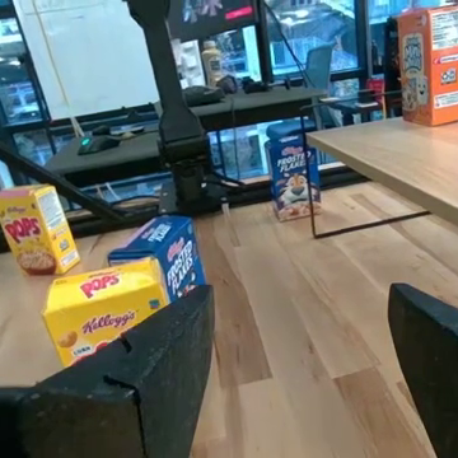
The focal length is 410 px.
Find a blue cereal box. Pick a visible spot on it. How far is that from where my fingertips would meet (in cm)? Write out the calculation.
Where the fingertips would meet: pixel (308, 299), depth ≈ 10.9 cm
Blue cereal box: pixel (289, 163), depth ≈ 64.1 cm
Ahead = object depth - fingertip depth = 64.1 - 10.9 = 53.2 cm
Right of the fingertips ≈ 2.2 cm
Down from the fingertips ≈ -12.0 cm
Total distance = sqrt(ahead^2 + right^2 + down^2) = sqrt(53.2^2 + 2.2^2 + (-12.0)^2) = 54.6 cm
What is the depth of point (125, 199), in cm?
87.4
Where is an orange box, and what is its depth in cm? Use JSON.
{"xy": [430, 26], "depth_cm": 42.1}
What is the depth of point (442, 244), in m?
0.52
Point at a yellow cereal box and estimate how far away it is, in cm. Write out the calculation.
Location: (28, 210)
Edge pixels: (8, 241), (65, 218)
Size in the image = sqrt((65 - 8)^2 + (241 - 218)^2) = 61 px
Physical size ≈ 8.5 cm
Depth = focal length * physical size / size in the image = 410 * 8.5 / 61 = 57.1 cm
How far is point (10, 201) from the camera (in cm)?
55.1
